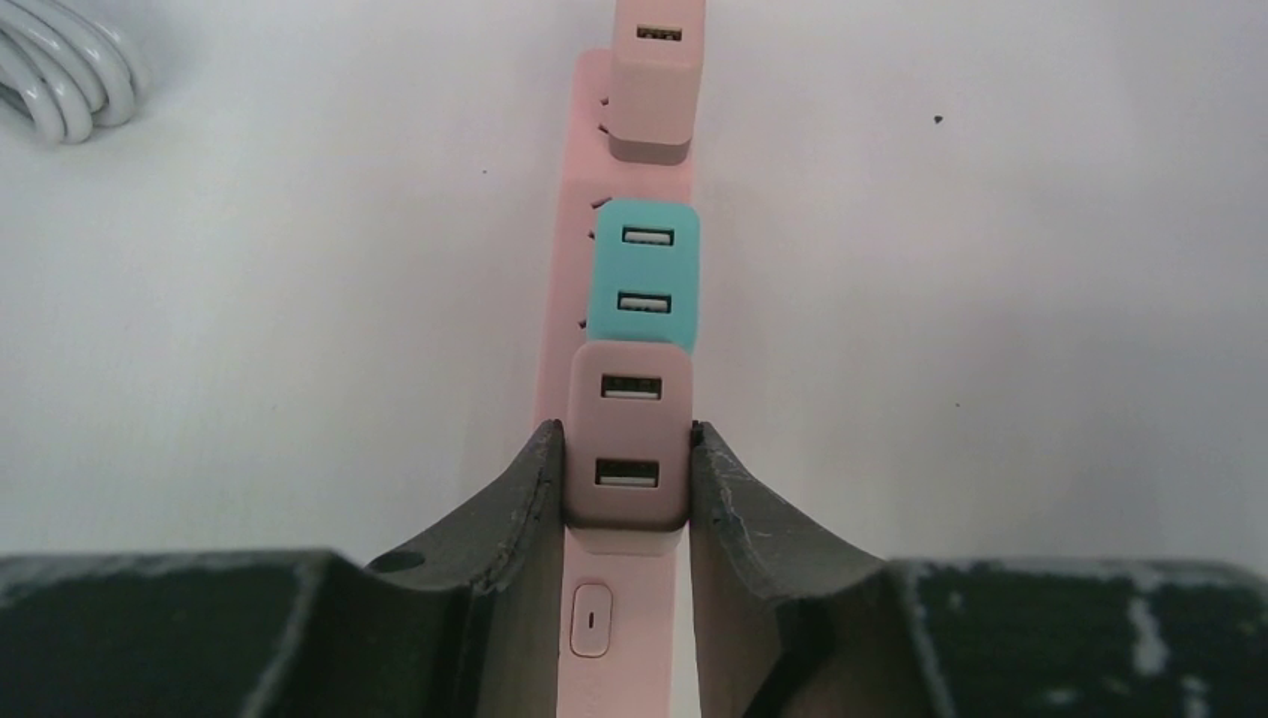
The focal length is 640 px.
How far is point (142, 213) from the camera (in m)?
0.23
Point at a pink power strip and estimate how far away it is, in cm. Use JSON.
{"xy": [636, 624], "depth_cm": 16.6}
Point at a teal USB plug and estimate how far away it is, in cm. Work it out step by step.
Location: (645, 287)
Edges: (594, 269), (697, 279)
Size in the image = √((697 - 594)² + (279 - 269)²) = 103 px
Physical size ≈ 2.3 cm
Distance from the camera = focal length · physical size / size in the image = 640 · 2.3 / 103 = 14.3 cm
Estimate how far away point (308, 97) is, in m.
0.25
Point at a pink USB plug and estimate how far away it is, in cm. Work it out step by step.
Location: (658, 41)
Edges: (612, 77), (700, 84)
Size in the image = √((700 - 612)² + (84 - 77)²) = 88 px
Physical size ≈ 2.5 cm
Distance from the camera = focal length · physical size / size in the image = 640 · 2.5 / 88 = 18.2 cm
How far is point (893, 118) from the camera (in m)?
0.25
